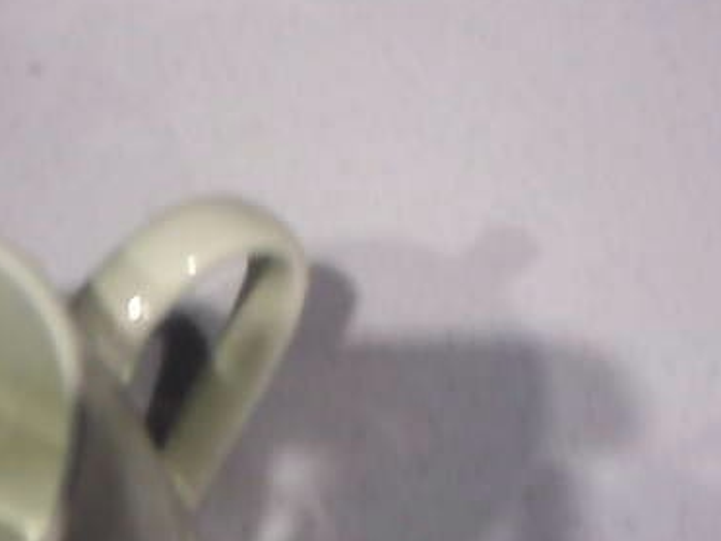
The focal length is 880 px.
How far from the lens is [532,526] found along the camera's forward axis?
18.1 cm

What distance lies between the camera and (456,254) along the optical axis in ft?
0.734

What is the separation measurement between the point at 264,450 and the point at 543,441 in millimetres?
62

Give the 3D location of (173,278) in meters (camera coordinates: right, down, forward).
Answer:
(-0.028, 0.001, 0.132)

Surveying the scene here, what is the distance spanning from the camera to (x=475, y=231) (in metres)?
0.227

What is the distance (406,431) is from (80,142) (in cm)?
13.4

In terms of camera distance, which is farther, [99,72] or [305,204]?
[99,72]

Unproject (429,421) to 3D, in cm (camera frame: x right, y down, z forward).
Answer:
(1.5, 3.4, 19.7)

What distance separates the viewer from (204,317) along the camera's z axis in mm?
219

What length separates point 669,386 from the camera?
7.77 inches

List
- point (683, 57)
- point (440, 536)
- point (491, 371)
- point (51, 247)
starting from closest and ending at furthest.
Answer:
point (440, 536)
point (491, 371)
point (51, 247)
point (683, 57)

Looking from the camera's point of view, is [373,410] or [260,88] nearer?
[373,410]

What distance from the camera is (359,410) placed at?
20.0cm

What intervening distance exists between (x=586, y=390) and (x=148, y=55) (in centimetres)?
17.1

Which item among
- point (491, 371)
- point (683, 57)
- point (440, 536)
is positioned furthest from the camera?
point (683, 57)

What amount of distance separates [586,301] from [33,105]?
6.85 inches

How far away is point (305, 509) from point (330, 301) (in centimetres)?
5.4

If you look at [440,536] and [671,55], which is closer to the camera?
[440,536]

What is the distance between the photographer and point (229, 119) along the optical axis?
259 mm

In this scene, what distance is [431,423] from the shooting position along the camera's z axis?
0.197 meters

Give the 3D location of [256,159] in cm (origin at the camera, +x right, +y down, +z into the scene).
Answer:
(-2.9, -3.1, 24.9)

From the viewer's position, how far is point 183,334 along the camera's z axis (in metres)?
0.216
